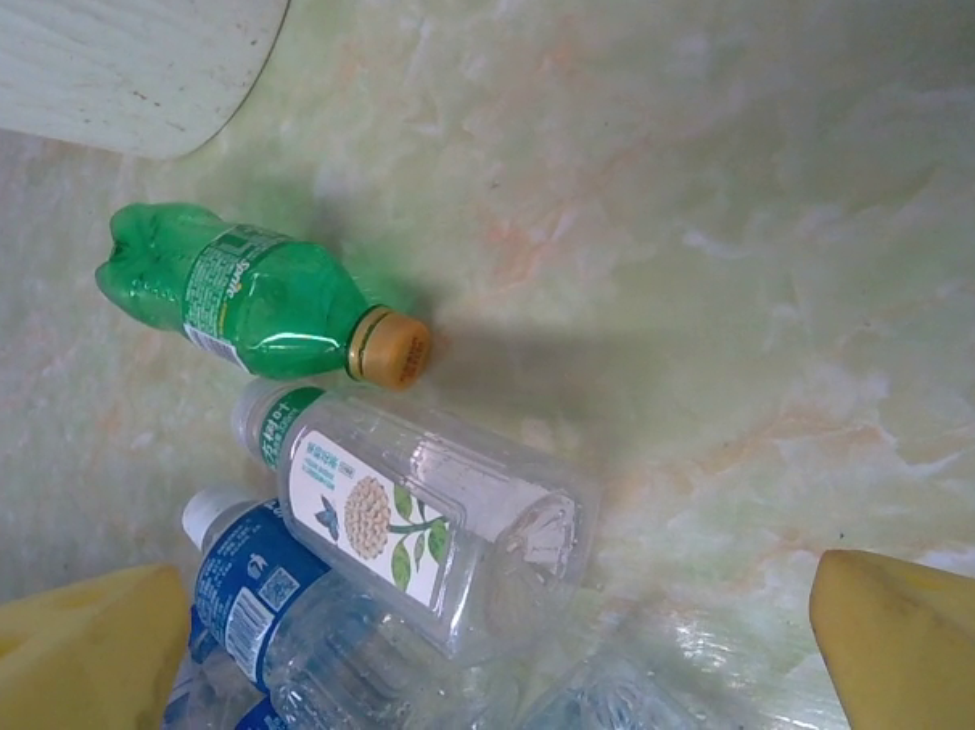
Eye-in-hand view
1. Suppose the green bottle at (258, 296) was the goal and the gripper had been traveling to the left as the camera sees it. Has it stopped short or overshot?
stopped short
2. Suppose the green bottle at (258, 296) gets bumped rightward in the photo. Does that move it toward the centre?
yes
